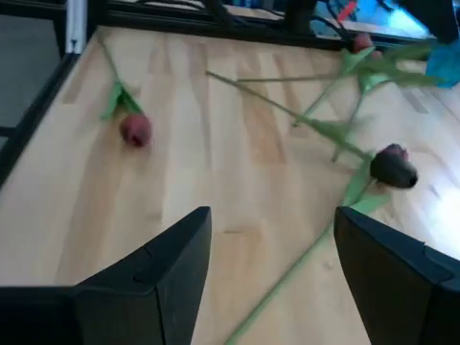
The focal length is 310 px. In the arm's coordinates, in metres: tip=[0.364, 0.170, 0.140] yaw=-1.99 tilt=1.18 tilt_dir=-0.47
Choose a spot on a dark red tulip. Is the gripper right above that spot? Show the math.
Dark red tulip: pixel (134, 127)
Where the gripper would land: below the picture
Error right in the picture ≈ -0.117 m
Error up in the picture ≈ 0.192 m
Picture right, in the arm's axes = (cos(yaw), sin(yaw)) = (cos(-1.99), sin(-1.99)) = (-0.407, -0.913)
Picture up, in the arm's axes = (-sin(yaw), cos(yaw)) = (0.913, -0.407)
Move = error right × picture right + error up × picture up = -0.117 × (-0.407, -0.913) + 0.192 × (0.913, -0.407) = (0.223, 0.029) m
New position = tip + move = (0.364, 0.170) + (0.223, 0.029) = (0.587, 0.199) m
Length of the move = √(0.223² + 0.029²) = 0.225 m
Lined up (within 0.02 m)? 0.225 ≥ 0.02, so no
